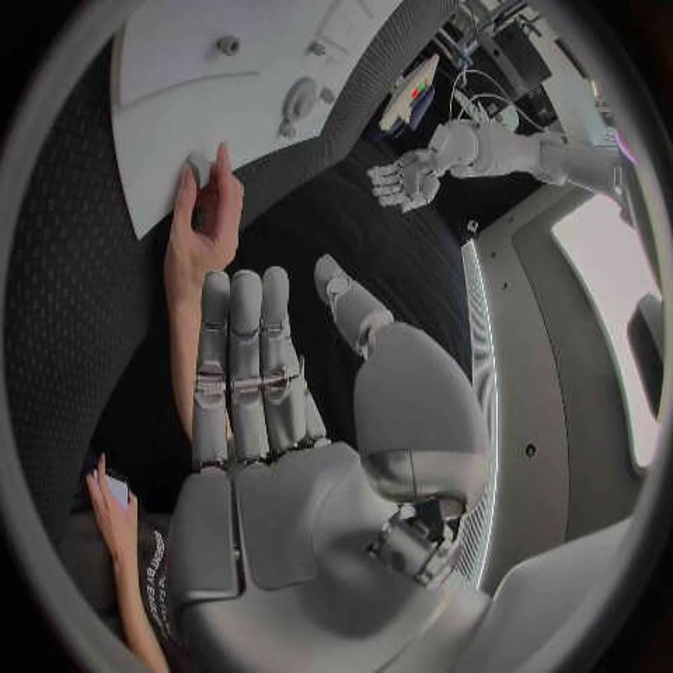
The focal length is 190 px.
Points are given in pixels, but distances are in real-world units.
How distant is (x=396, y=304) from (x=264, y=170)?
0.926 m

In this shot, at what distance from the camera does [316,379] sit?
691 mm

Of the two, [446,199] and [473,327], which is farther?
[446,199]

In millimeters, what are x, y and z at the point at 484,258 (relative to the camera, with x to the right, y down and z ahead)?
(1913, -771, 1818)

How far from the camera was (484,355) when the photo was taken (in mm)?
1394

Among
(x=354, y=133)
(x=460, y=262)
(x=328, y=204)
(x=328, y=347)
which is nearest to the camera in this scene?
(x=354, y=133)

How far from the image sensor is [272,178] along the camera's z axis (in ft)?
0.990

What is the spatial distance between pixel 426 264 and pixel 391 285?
60.2 centimetres

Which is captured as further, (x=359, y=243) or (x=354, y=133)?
(x=359, y=243)

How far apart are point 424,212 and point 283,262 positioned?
175.5 cm

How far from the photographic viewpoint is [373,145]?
156.4cm

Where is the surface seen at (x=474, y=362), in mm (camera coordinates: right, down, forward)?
(1337, 198, 1451)

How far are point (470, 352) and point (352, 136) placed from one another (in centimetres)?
175.9

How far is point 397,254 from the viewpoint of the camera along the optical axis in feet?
3.889

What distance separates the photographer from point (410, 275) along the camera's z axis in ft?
3.960

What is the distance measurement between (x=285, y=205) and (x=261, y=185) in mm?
585

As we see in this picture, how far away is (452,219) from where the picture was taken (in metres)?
2.152

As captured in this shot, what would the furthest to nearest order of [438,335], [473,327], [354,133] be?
[473,327], [438,335], [354,133]

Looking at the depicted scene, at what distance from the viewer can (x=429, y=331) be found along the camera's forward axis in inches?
46.07

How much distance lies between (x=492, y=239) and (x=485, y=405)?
1.778m

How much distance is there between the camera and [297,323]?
27.53 inches

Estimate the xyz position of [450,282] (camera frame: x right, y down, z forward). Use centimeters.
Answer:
(118.5, -42.3, 161.9)

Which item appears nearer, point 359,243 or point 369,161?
point 359,243
